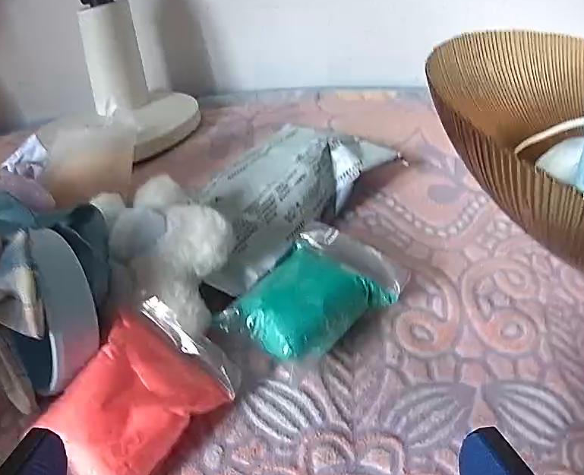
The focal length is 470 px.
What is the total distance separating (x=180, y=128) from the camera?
1.114ft

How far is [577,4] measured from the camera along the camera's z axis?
34.2 centimetres

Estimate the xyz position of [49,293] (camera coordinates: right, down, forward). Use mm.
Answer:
(-85, 18, 148)

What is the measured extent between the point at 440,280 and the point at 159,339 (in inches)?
5.05

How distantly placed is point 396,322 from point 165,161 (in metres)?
0.206

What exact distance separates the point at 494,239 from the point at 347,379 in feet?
0.374

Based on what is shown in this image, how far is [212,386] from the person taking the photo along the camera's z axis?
0.528 feet

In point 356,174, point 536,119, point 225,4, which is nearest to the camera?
point 356,174

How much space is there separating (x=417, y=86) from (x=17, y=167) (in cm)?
35.1

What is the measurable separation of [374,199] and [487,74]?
0.132 meters

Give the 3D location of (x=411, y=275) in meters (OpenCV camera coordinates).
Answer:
(0.056, 0.017, 0.215)

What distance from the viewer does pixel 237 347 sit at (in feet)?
0.625

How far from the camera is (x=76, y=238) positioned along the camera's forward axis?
0.576 ft

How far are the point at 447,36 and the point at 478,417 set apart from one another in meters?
0.353

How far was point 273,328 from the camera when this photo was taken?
0.552ft

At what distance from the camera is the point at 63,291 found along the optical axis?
152mm

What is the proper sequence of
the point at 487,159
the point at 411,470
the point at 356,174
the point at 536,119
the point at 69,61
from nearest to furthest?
1. the point at 411,470
2. the point at 487,159
3. the point at 356,174
4. the point at 536,119
5. the point at 69,61

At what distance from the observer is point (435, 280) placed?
0.210 meters

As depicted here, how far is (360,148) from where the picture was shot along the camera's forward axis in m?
0.256

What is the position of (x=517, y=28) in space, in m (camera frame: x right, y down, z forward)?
(0.210, -0.200, 0.371)

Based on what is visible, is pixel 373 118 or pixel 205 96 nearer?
pixel 373 118

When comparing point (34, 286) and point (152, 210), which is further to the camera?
point (152, 210)

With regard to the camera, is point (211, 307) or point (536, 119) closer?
point (211, 307)
